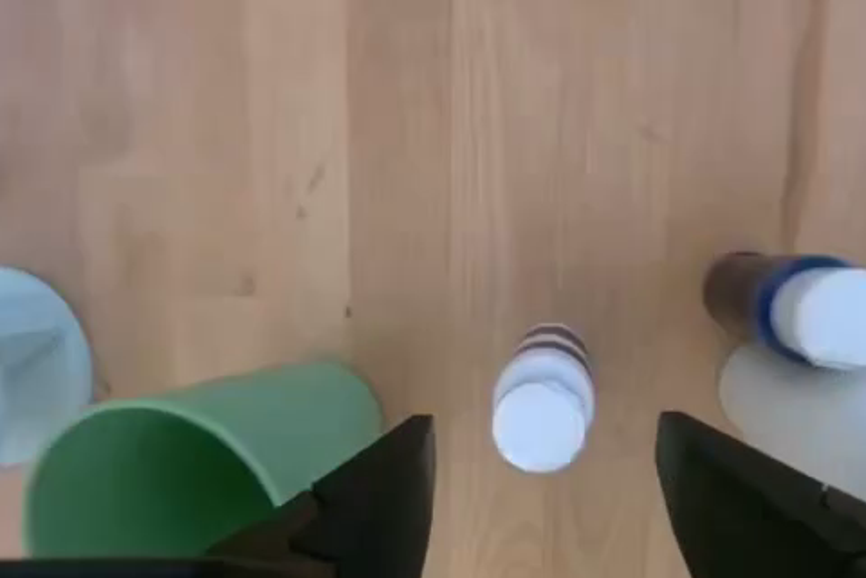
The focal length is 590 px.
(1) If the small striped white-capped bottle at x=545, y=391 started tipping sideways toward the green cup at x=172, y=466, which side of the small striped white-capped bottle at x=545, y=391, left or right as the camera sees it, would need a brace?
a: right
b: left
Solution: b
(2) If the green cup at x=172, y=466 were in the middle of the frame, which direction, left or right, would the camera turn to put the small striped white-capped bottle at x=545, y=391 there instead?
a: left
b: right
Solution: b
